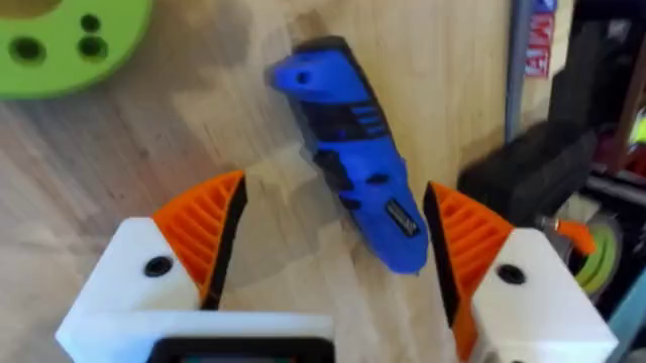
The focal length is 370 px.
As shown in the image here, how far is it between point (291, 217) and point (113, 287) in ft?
0.423

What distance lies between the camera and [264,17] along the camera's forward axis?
0.618 feet

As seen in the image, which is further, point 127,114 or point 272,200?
point 272,200

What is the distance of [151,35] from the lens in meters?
0.161

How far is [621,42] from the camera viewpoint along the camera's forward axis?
251.0 cm

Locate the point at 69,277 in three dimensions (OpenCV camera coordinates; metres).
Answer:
(-0.124, 0.049, 0.177)

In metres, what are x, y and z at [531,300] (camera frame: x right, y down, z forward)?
(0.075, 0.046, 0.135)

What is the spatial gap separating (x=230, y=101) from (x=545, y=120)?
37.9cm

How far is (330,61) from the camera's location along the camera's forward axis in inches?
7.18

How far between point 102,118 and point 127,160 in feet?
0.074

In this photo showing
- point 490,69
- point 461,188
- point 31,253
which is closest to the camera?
point 31,253

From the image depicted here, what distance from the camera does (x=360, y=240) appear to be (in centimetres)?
30.3

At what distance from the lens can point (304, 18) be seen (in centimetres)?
20.2

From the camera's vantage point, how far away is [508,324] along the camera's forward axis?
5.01 inches

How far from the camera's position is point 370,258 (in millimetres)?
320

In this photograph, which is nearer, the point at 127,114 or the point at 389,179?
the point at 127,114

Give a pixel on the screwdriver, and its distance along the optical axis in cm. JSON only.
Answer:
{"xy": [352, 151], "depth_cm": 21.4}

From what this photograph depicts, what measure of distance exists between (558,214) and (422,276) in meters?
0.153
